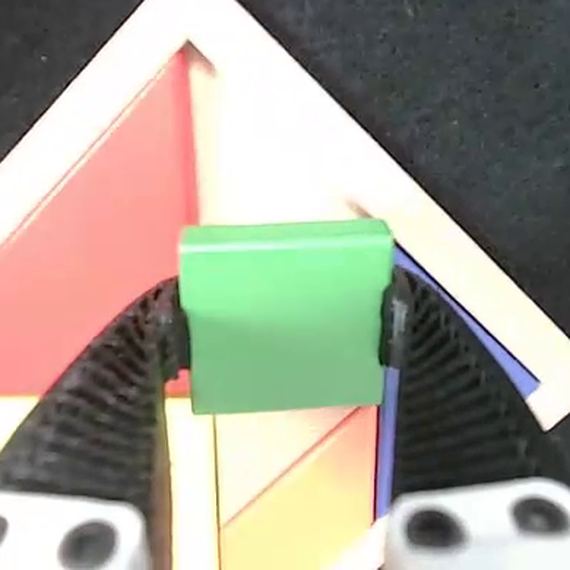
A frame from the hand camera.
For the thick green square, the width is 0.04 m.
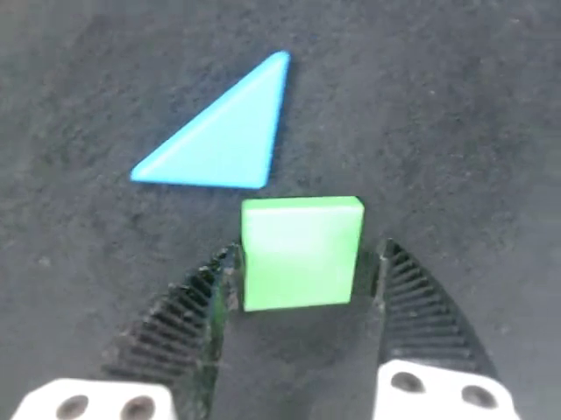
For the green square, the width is 0.04 m.
